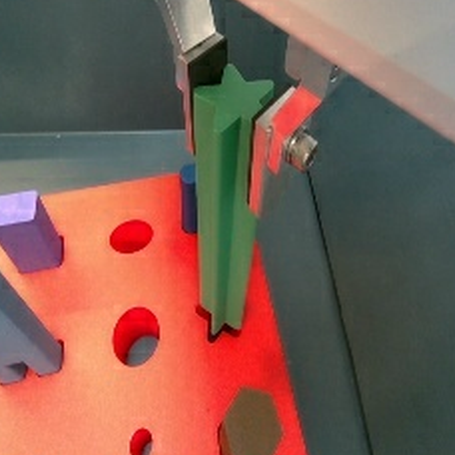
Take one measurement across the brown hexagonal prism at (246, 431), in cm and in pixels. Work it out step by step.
True size ≈ 2.9 cm
Opposite edges: (225, 421), (276, 447)
Size in pixels = √((276 − 225)² + (447 − 421)²) = 57 px
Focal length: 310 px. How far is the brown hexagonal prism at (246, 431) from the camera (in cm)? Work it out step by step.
Depth = focal length × true size ÷ size in pixels = 310 × 2.9 ÷ 57 = 15.8 cm
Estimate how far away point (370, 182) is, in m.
0.31
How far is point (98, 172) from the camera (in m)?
0.37
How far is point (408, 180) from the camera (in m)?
0.29
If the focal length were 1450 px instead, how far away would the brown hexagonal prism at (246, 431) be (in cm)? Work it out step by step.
Depth = focal length × true size ÷ size in pixels = 1450 × 2.9 ÷ 57 = 73.8 cm
